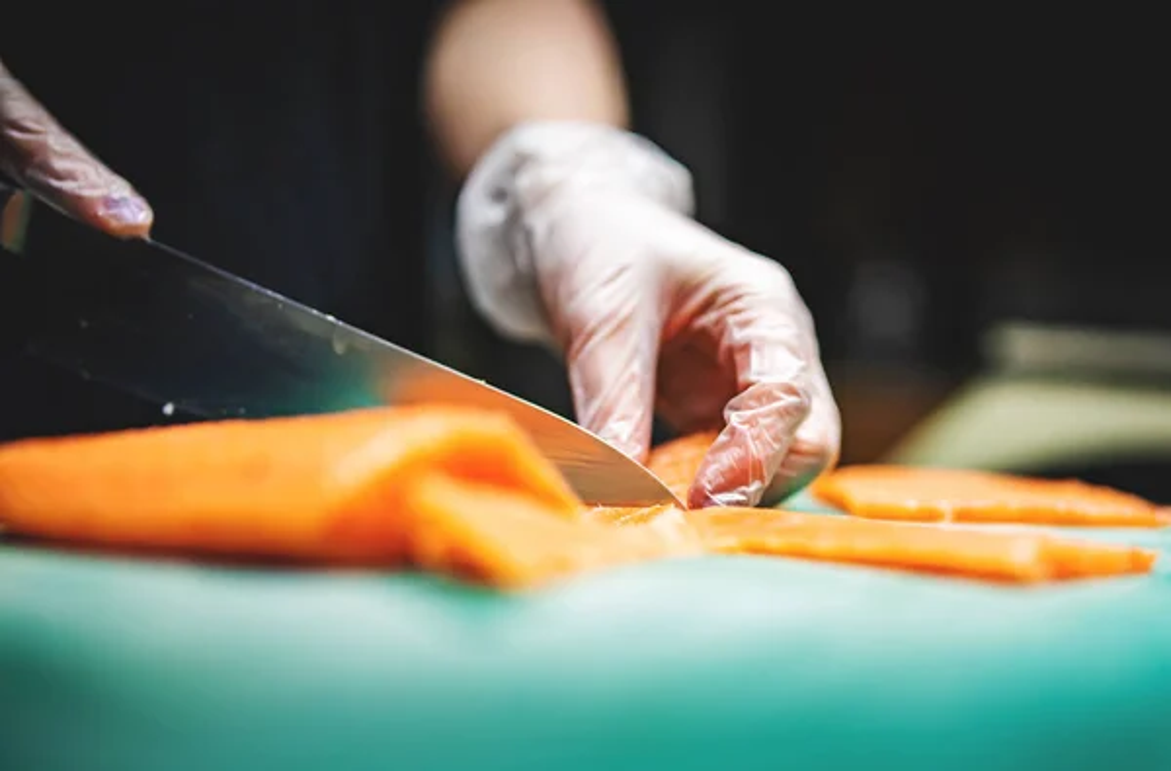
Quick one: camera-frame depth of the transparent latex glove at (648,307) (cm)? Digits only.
48.0

